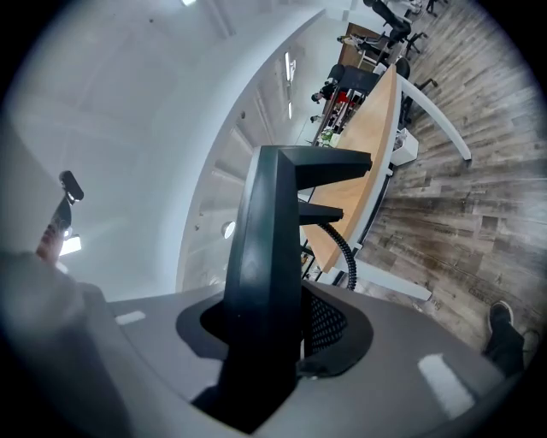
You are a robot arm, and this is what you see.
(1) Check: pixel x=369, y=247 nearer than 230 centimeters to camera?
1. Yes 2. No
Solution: 1
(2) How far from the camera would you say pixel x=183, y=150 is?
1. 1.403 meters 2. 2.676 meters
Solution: 1
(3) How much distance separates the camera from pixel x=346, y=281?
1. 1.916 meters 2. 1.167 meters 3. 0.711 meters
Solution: 2
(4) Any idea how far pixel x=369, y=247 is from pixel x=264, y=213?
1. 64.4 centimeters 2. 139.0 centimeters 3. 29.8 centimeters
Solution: 2
